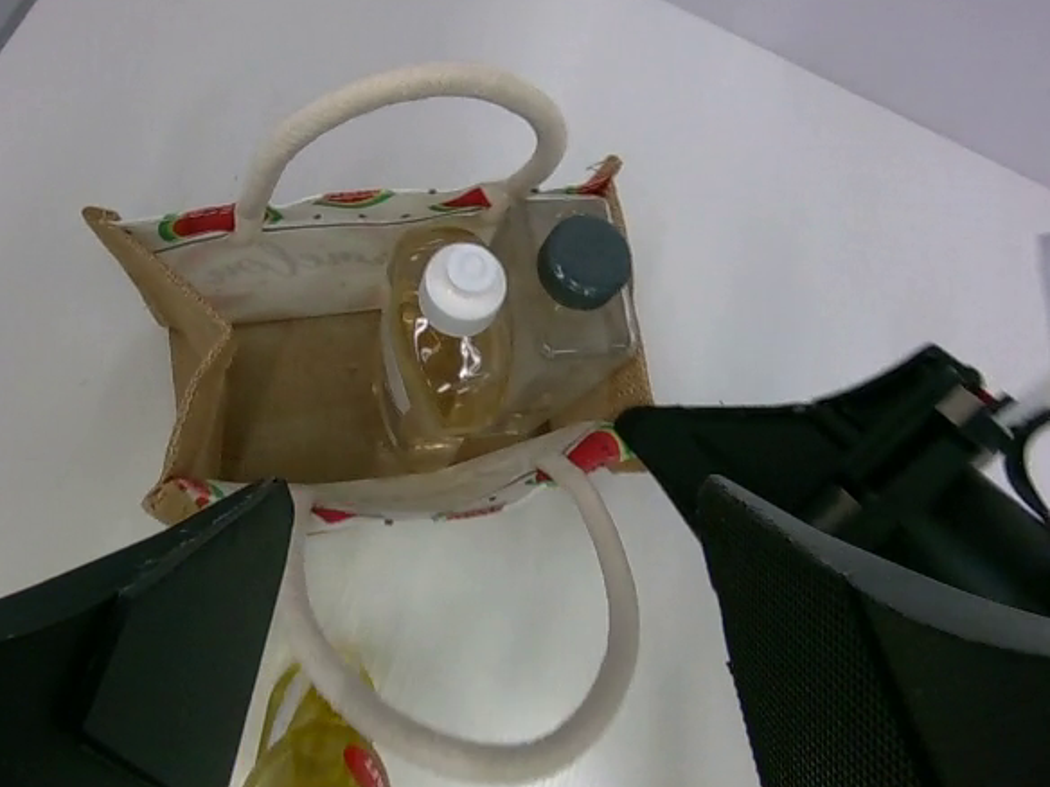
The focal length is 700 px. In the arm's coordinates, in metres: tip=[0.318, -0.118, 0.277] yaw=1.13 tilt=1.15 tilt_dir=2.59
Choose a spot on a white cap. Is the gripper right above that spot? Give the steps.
White cap: pixel (461, 320)
Spot straight below the gripper: (377, 560)
Error right in the image: about 0.012 m
Error up in the image: about 0.075 m
Image right, in the arm's axes = (cos(yaw), sin(yaw)) = (cos(1.13), sin(1.13)) = (0.427, 0.904)
Image up, in the arm's axes = (-sin(yaw), cos(yaw)) = (-0.904, 0.427)
Move = error right * image right + error up * image up = 0.012 * (0.427, 0.904) + 0.075 * (-0.904, 0.427) = (-0.063, 0.043) m
New position = tip + move = (0.318, -0.118) + (-0.063, 0.043) = (0.255, -0.075) m
Length of the move = sqrt((-0.063)^2 + 0.043^2) = 0.076 m
Lined up (within 0.02 m)? 0.076 >= 0.02, so no
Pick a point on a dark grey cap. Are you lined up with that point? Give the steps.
Dark grey cap: pixel (583, 263)
Spot straight below the gripper: (377, 560)
Error right in the image: about 0.057 m
Error up in the image: about 0.101 m
Image right, in the arm's axes = (cos(yaw), sin(yaw)) = (cos(1.13), sin(1.13)) = (0.427, 0.904)
Image up, in the arm's axes = (-sin(yaw), cos(yaw)) = (-0.904, 0.427)
Move = error right * image right + error up * image up = 0.057 * (0.427, 0.904) + 0.101 * (-0.904, 0.427) = (-0.067, 0.095) m
New position = tip + move = (0.318, -0.118) + (-0.067, 0.095) = (0.251, -0.023) m
Length of the move = sqrt((-0.067)^2 + 0.095^2) = 0.116 m
Lined up (within 0.02 m)? 0.116 >= 0.02, so no
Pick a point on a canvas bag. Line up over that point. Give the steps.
Canvas bag: pixel (286, 396)
Spot straight below the gripper: (377, 560)
Error right in the image: about -0.056 m
Error up in the image: about 0.091 m
Image right, in the arm's axes = (cos(yaw), sin(yaw)) = (cos(1.13), sin(1.13)) = (0.427, 0.904)
Image up, in the arm's axes = (-sin(yaw), cos(yaw)) = (-0.904, 0.427)
Move = error right * image right + error up * image up = -0.056 * (0.427, 0.904) + 0.091 * (-0.904, 0.427) = (-0.106, -0.012) m
New position = tip + move = (0.318, -0.118) + (-0.106, -0.012) = (0.212, -0.130) m
Length of the move = sqrt((-0.106)^2 + (-0.012)^2) = 0.107 m
Lined up before moving (within 0.02 m)? 0.107 >= 0.02, so no
